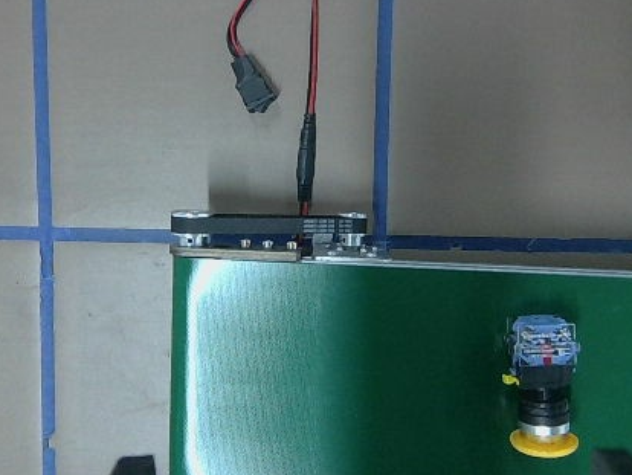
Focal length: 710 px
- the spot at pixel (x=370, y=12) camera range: 479 mm
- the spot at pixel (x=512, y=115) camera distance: 485 mm
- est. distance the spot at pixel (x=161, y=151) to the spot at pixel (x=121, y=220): 57 mm
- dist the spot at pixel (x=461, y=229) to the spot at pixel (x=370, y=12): 163 mm
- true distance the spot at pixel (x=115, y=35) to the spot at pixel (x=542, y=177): 312 mm
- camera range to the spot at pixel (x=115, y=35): 486 mm
